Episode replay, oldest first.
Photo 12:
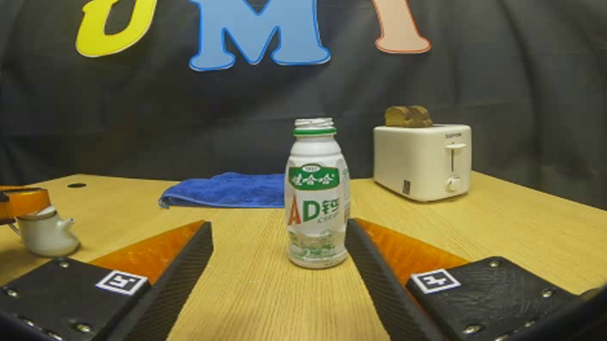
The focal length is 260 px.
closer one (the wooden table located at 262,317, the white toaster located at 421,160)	The wooden table.
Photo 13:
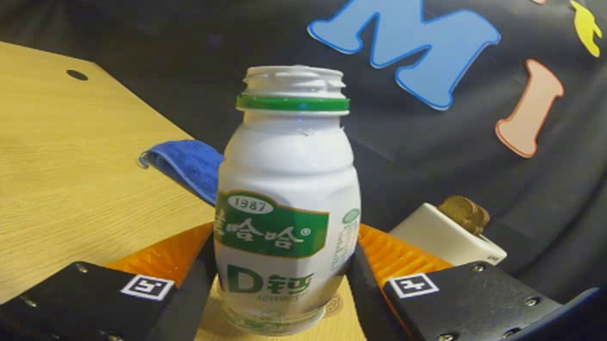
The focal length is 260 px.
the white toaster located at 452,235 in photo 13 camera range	15 inches.
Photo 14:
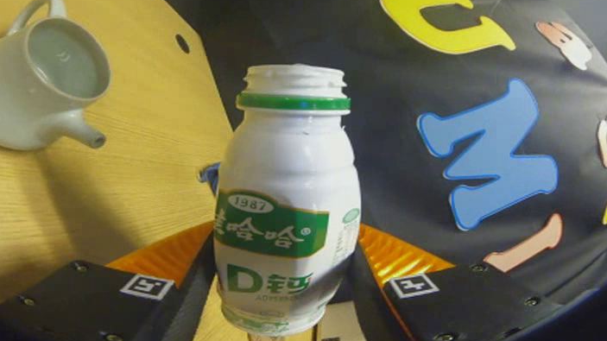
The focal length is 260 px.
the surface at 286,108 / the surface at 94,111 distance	8 inches.
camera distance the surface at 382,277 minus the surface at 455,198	-16 inches.
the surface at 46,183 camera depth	4 inches.
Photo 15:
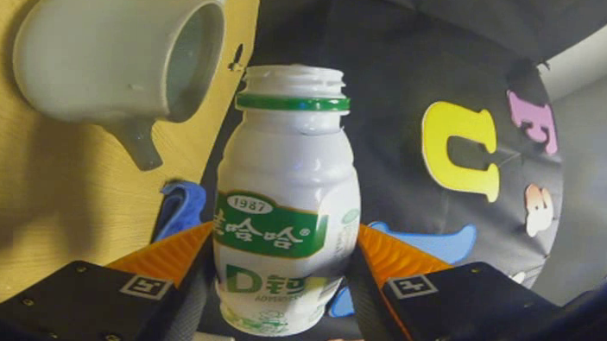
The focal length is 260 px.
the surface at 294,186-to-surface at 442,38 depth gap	17 inches.
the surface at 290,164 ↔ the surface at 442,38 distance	27 inches.
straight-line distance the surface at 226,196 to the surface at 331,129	2 inches.
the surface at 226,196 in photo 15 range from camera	4 inches.
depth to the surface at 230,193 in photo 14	4 inches.
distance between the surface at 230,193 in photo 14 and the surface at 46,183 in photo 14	6 inches.
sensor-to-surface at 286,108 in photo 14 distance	3 inches.
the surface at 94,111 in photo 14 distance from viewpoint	7 inches.
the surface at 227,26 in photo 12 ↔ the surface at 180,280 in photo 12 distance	25 inches.
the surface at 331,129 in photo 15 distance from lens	4 inches.
